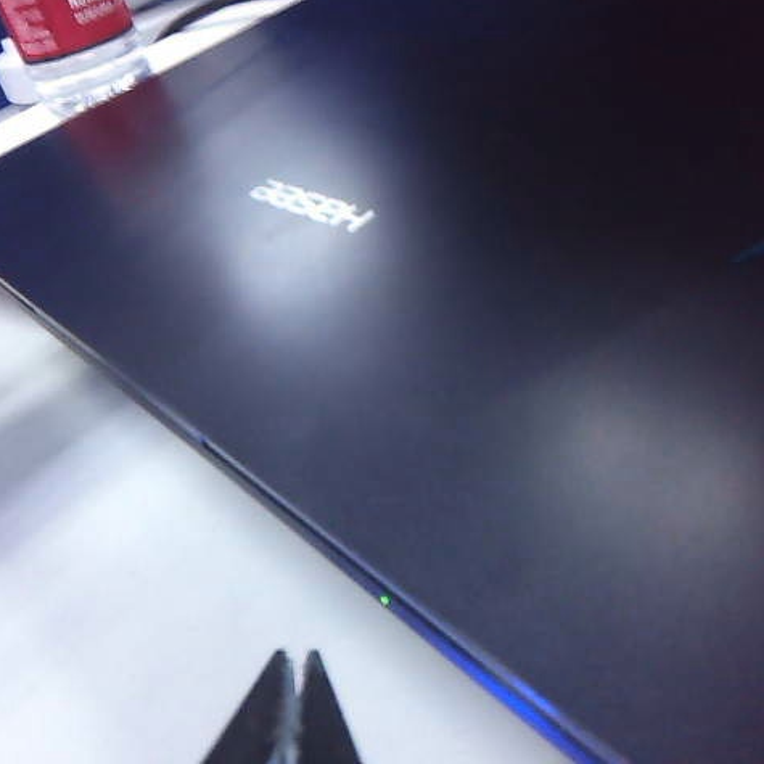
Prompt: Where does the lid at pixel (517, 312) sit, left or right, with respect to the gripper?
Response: Right, I think.

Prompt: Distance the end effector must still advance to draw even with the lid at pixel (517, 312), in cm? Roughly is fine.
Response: Approximately 9 centimetres.

